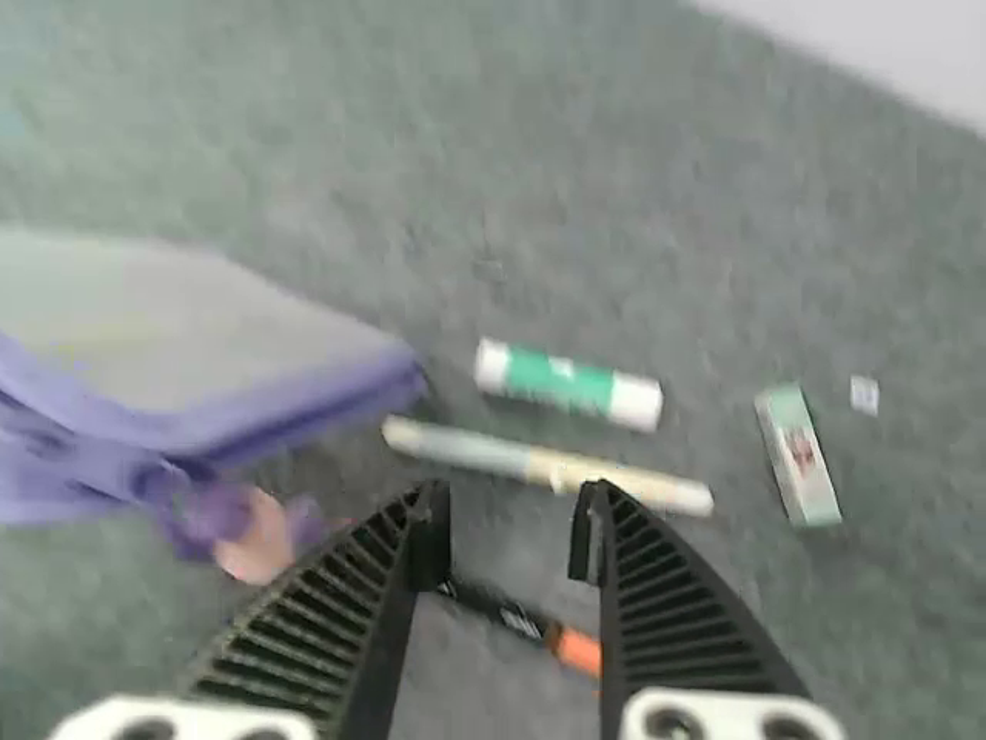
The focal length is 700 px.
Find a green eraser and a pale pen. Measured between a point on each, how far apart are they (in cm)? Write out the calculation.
Green eraser: at (797, 454), depth ≈ 30.8 cm
Pale pen: at (547, 464), depth ≈ 30.9 cm
Difference across the image ≈ 10.9 cm
Depth difference = 30.9 - 30.8 = 0.1 cm
Distance = √(difference across the image² + depth difference²) = √(10.9² + 0.1²) = 10.9 cm
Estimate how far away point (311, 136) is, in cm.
36.8
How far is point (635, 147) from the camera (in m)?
0.362
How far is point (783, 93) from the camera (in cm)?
37.1
